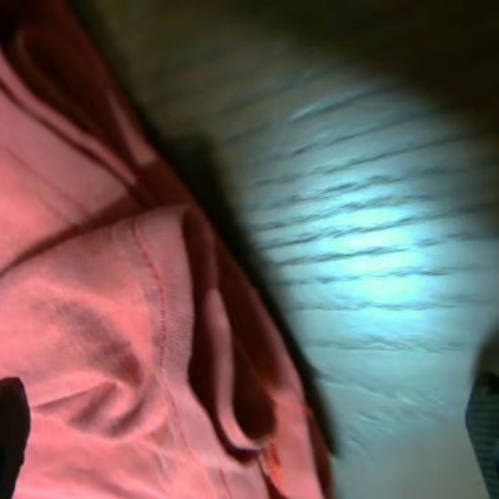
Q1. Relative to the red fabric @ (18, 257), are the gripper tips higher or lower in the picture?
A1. In the picture, the gripper tips appear lower than the red fabric @ (18, 257).

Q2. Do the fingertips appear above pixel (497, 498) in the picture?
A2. Yes.

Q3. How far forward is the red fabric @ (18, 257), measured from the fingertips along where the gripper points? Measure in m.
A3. That'd be 0.037 m.

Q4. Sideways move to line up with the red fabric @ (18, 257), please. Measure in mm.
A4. Roughly 61 mm left.

